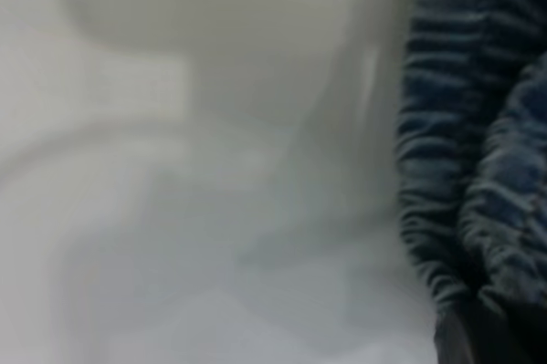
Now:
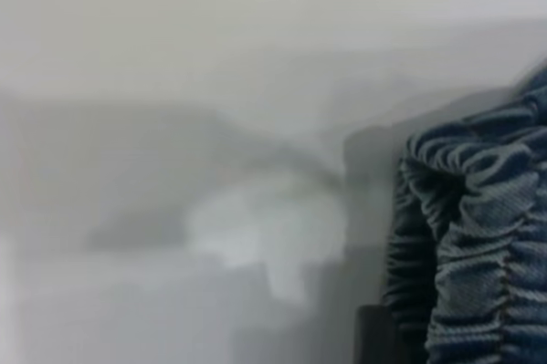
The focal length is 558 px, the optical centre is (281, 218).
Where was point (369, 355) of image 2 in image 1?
on the gripper
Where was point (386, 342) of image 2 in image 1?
on the gripper
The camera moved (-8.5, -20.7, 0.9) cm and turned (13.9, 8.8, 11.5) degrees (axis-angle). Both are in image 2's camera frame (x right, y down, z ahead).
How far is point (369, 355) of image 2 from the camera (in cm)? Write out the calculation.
In image 1: it moves with the camera, so can't triangulate
Depth ≈ 10.2 cm
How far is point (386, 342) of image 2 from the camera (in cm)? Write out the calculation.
In image 1: it moves with the camera, so can't triangulate
Depth ≈ 10.6 cm
